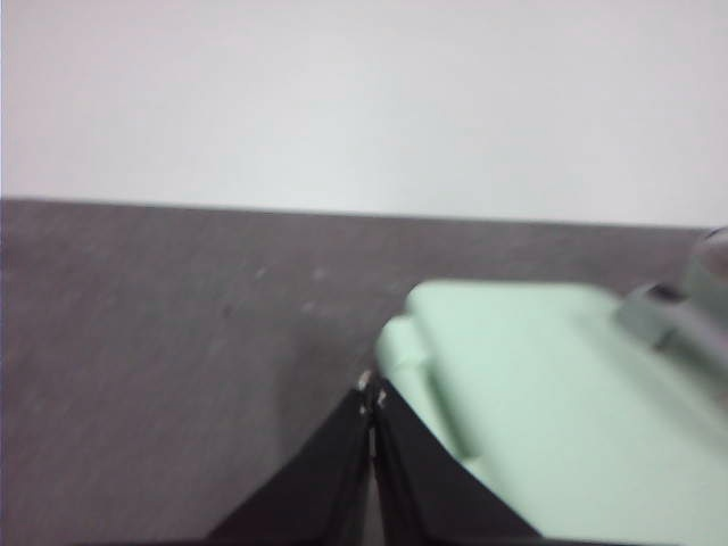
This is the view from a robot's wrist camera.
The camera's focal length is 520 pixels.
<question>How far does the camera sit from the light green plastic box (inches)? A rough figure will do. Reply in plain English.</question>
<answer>Estimated at 10 in.</answer>
